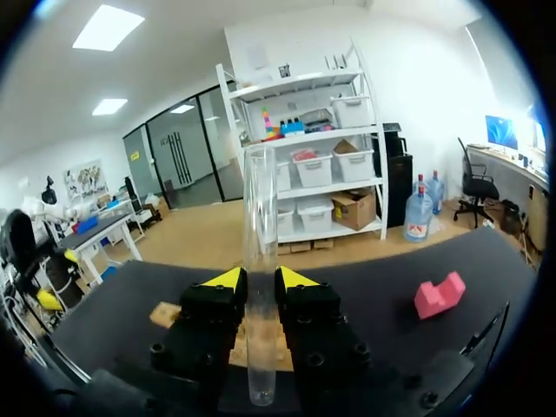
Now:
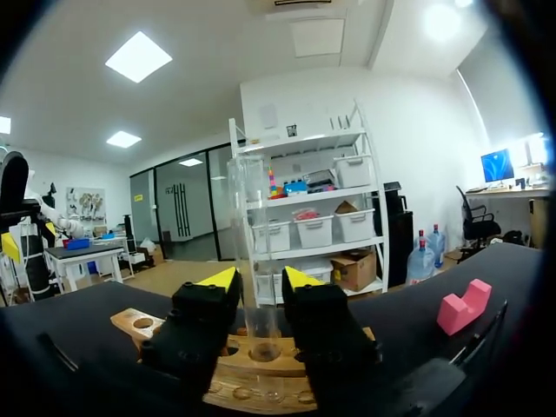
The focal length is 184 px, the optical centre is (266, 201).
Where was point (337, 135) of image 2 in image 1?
[333, 74]
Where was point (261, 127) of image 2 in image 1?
[251, 67]
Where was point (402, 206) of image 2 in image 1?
[402, 148]
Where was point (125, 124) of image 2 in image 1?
[107, 92]
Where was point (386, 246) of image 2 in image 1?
[385, 188]
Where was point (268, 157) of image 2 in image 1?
[261, 96]
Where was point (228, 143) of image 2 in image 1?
[218, 86]
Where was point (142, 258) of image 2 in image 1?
[149, 214]
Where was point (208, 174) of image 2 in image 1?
[201, 118]
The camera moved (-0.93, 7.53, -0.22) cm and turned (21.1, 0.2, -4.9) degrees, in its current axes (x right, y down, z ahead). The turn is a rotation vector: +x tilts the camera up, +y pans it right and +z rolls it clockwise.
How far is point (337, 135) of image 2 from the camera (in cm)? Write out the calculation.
Match in image 1: (333, 74)
Lens distortion: too large to triangulate
Estimated depth ≈ 135.7 cm
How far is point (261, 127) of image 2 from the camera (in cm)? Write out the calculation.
Match in image 1: (251, 67)
Lens distortion: too large to triangulate
Estimated depth ≈ 196.0 cm
